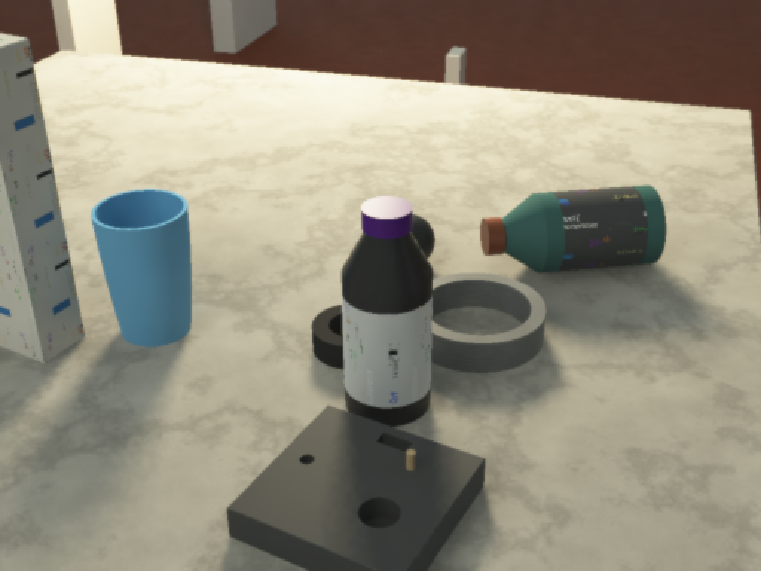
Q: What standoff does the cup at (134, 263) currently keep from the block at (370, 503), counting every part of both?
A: 15.0 centimetres
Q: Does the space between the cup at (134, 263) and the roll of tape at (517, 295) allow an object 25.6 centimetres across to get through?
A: nope
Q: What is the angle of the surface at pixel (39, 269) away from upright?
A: 0°
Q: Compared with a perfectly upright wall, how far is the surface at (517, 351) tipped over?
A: 0°
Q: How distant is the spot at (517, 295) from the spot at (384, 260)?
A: 17.9 centimetres
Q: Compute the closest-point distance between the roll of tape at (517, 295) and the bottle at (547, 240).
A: 3.1 centimetres
